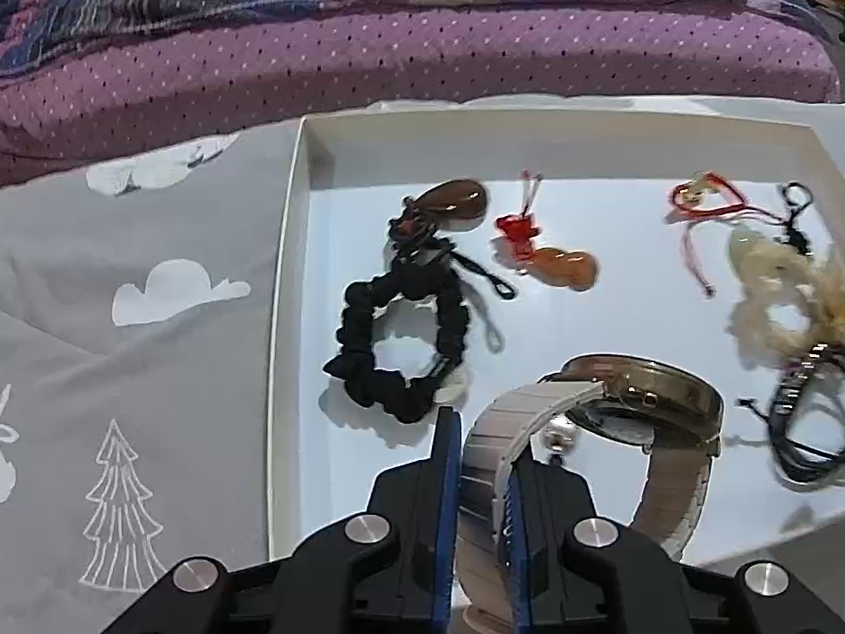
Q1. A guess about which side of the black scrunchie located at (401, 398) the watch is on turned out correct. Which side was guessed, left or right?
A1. right

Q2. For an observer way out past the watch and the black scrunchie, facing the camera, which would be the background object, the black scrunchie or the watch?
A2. the watch

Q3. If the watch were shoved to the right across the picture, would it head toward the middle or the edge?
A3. the edge

